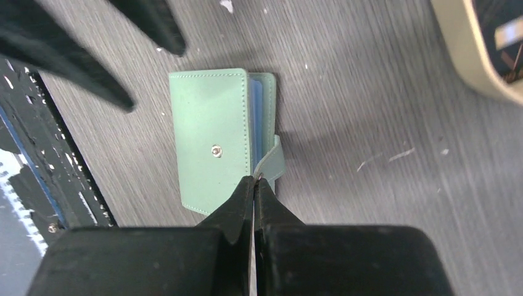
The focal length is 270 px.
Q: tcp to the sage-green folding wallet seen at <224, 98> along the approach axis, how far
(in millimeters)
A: 50 mm
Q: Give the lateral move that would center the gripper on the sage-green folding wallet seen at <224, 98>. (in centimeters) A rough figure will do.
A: 2 cm to the left
